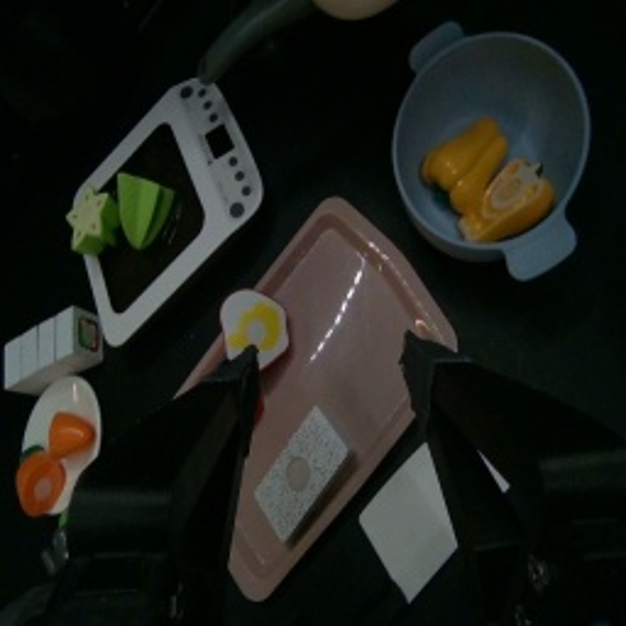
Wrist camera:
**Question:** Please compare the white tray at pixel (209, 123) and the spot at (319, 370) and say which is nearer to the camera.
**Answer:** the spot at (319, 370)

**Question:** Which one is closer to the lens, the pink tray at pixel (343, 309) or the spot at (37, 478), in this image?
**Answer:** the pink tray at pixel (343, 309)

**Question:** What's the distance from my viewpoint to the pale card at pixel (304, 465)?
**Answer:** 27 centimetres

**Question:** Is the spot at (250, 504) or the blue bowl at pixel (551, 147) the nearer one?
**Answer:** the blue bowl at pixel (551, 147)

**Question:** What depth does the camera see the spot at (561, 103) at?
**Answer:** 25 centimetres

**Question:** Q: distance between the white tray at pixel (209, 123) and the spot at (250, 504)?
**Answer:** 26 centimetres

